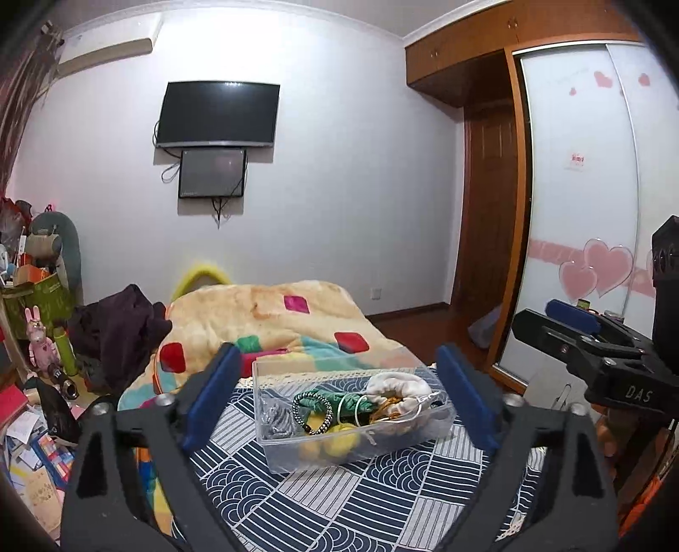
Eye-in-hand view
How far off is point 388,285 from whoever took this picture? Measure in cm. No need to be exact. Leave out the unit.
209
Kindly provide the distance between point 389,92 and point 539,292. Measure in cm. No need to be exact. Leave out the unit.
175
Need to know the nearer one: point 389,92 or point 539,292.
point 539,292
